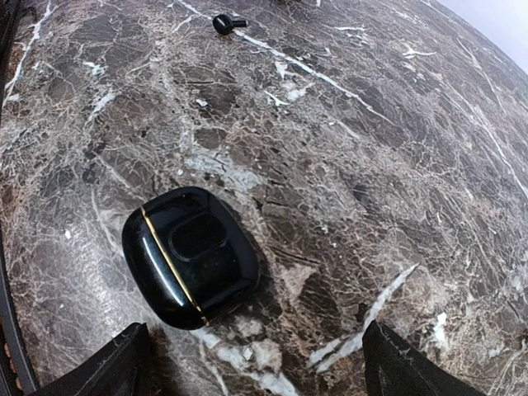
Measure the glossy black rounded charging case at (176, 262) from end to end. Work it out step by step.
Physical size ~ 4.3 cm
Edges: (138, 285), (240, 227)
Size in the image = sqrt((240 - 138)**2 + (285 - 227)**2) = 117 px
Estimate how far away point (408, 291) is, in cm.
11.6
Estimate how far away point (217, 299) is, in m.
0.090
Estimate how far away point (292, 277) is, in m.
0.116
